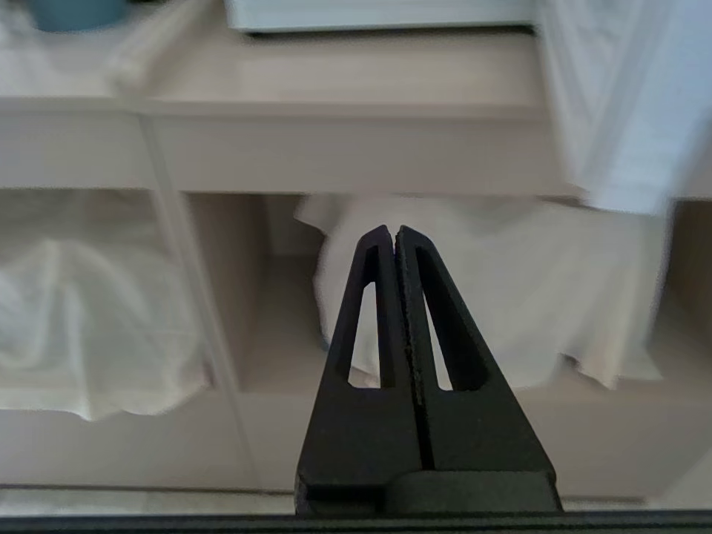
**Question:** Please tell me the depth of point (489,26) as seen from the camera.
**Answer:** Point (489,26) sits 57.9 cm from the camera.

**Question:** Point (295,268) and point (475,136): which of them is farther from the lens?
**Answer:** Of point (295,268) and point (475,136), the one farther from the camera is point (295,268).

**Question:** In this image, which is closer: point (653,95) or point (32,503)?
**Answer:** Of point (653,95) and point (32,503), the one in front from the camera's view is point (653,95).

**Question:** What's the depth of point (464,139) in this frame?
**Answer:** Seen from the camera, point (464,139) lies at a depth of 45.6 cm.

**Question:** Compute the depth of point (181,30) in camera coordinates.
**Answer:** The camera sees point (181,30) at a depth of 51.3 cm.

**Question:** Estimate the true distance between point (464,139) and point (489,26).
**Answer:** Measured point to point, point (464,139) and point (489,26) are 21.7 cm apart.

